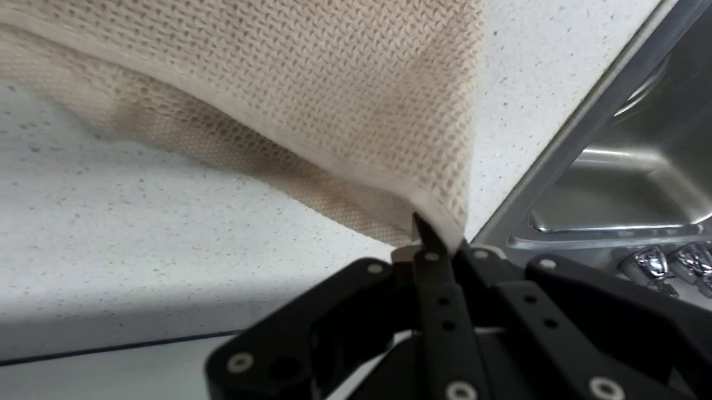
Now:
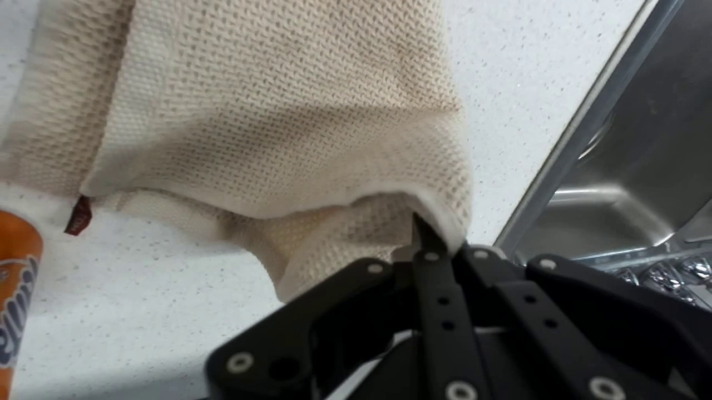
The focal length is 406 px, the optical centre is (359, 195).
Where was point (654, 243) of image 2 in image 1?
[692, 221]
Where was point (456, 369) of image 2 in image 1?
on the gripper
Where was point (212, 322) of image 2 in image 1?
[138, 251]
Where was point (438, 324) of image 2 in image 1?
on the gripper
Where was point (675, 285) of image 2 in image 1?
[707, 271]
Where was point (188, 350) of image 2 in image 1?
[110, 283]
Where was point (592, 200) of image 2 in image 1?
[624, 166]
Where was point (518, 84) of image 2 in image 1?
out of view
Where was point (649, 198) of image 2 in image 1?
[692, 169]
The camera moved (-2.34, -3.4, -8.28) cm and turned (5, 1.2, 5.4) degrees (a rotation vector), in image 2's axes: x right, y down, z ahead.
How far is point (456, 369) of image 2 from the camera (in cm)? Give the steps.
Match in image 1: it moves with the camera, so can't triangulate
Estimated depth ≈ 7.4 cm
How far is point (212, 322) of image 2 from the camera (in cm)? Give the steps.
Match in image 1: (138, 251)
Lens distortion: small
Without the rotation = (138, 251) rotated by (-5, -1.2, -5.4) degrees = (131, 310)
Shift in x = 131 - 212 = -81 px
Pixels from centre = 131 - 359 = -228 px
Depth = (focal length * move right - pixels from centre * move ahead) / shift = (406 * (-2.34) - (-228) * (-8.28)) / (-81) = (-950.04 - 1887.84) / (-81) = -2837.88 / (-81) = 35.0 cm
